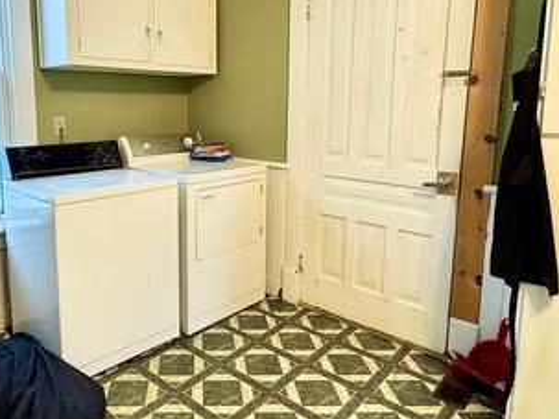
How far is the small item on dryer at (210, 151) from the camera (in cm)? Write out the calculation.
Edge pixels: (189, 153), (231, 153)
Physical span ≈ 28.1 cm
Span in pixels = 231 − 189 = 42 px
Focal length ≈ 440 px
Distance = focal length × physical span / span in pixels = 440 × 28.1 / 42 = 294.4 cm
